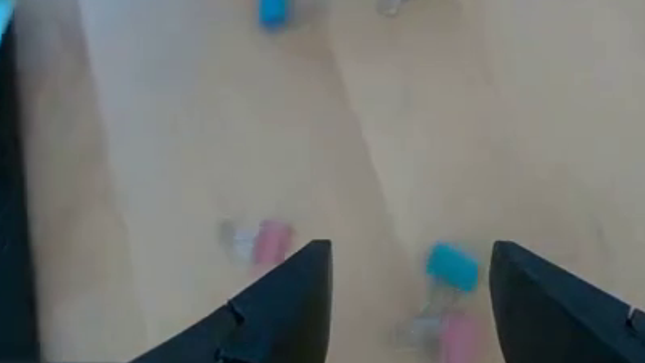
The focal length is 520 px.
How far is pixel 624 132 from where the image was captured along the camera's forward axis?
0.488 ft

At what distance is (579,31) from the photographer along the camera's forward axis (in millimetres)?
157

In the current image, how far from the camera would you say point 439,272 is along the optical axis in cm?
15.7

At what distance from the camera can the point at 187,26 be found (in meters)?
0.201

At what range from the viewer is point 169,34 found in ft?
0.665

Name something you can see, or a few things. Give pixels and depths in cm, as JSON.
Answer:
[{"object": "blue clip", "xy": [451, 265], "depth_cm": 15.6}]

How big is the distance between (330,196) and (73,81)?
0.117 metres

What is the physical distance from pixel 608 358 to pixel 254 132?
0.465ft

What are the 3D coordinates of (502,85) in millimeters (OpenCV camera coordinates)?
(58, -31, 162)

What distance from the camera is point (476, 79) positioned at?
16.5 centimetres

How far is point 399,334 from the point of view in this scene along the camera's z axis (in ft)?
0.519

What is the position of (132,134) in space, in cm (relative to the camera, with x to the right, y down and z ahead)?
(-7.0, -1.8, 19.9)

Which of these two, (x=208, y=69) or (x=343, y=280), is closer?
(x=343, y=280)

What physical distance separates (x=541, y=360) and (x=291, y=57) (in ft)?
0.445

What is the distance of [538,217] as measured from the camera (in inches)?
5.99

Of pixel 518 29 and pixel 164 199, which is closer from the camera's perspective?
pixel 518 29

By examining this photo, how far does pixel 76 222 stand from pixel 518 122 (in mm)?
161
